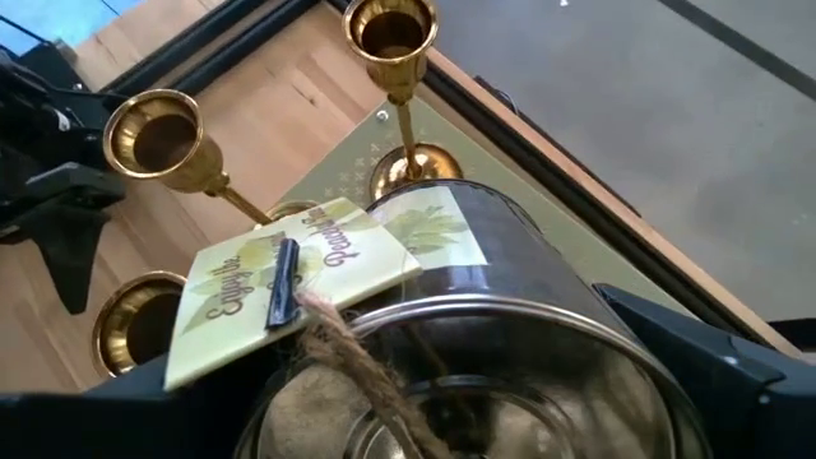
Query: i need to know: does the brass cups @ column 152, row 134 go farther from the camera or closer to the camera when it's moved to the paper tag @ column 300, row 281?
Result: closer
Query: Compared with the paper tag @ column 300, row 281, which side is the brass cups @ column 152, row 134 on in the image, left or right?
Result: left
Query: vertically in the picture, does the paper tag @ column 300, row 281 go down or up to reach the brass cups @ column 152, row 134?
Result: up
